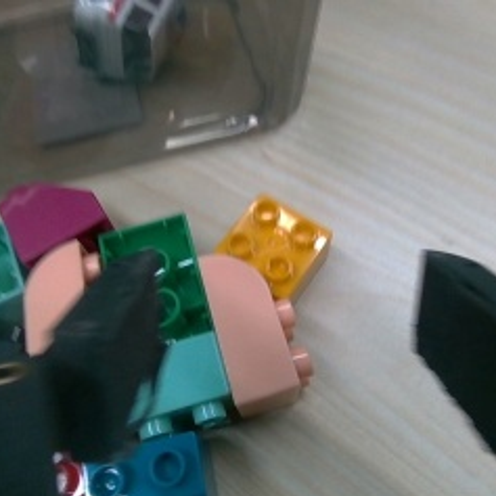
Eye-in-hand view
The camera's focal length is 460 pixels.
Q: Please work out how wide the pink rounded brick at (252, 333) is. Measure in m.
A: About 0.019 m.
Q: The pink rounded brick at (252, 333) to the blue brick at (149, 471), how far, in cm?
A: About 4.6 cm.
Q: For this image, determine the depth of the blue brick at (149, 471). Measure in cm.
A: About 12.0 cm.
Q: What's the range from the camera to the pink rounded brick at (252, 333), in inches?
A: About 5.3 in.
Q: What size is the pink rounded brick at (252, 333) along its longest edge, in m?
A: About 0.045 m.
